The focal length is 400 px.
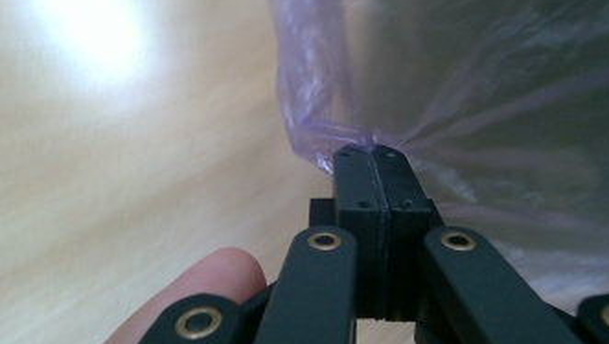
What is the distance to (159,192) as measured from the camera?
0.625ft

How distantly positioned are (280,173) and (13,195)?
0.382ft

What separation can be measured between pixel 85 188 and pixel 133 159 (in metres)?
0.025

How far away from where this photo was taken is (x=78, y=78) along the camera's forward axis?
0.225 m

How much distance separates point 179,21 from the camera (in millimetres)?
269

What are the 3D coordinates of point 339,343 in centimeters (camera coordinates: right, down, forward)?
(0.5, 2.2, 5.2)

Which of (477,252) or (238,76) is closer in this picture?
(477,252)

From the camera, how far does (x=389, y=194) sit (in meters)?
0.088

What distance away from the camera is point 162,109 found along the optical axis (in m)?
0.220

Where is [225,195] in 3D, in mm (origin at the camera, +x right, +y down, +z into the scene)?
(-37, 11, 194)

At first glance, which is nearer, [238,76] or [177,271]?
[177,271]

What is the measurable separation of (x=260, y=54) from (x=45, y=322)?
18.3 centimetres

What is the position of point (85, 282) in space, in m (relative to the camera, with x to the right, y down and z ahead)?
(-0.085, 0.043, 0.162)

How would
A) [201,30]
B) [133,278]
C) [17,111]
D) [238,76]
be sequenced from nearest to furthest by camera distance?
1. [133,278]
2. [17,111]
3. [238,76]
4. [201,30]

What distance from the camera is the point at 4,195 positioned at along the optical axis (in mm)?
178

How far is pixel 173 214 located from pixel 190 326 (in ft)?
0.433

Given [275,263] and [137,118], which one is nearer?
[275,263]

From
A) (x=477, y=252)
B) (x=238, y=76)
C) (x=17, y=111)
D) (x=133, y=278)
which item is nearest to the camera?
(x=477, y=252)

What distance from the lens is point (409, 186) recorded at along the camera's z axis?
0.298 ft

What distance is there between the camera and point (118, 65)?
0.773 ft

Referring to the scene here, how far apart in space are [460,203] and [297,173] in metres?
0.083

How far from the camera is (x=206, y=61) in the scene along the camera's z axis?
24.9 centimetres

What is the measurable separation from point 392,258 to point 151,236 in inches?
4.99
